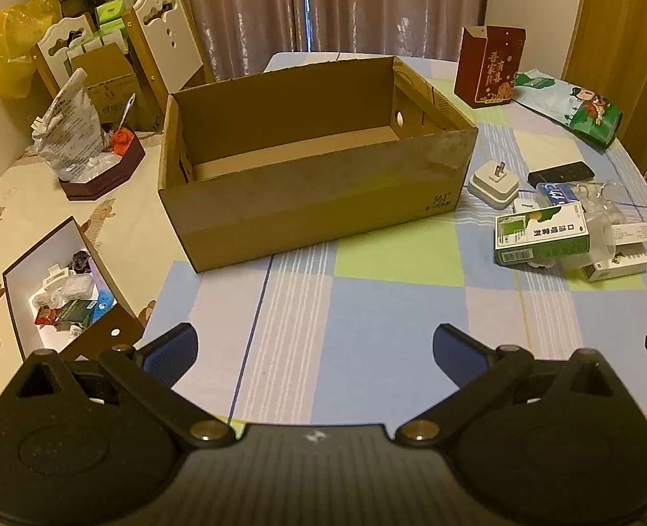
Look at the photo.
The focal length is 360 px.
the dark tray seen at (107, 176) or point (594, 357) nearer camera: point (594, 357)
sensor-to-point (491, 326) distance (meters): 0.350
point (401, 393) vs point (214, 70) farther: point (214, 70)
point (130, 268) depth (from camera) (meters): 0.751
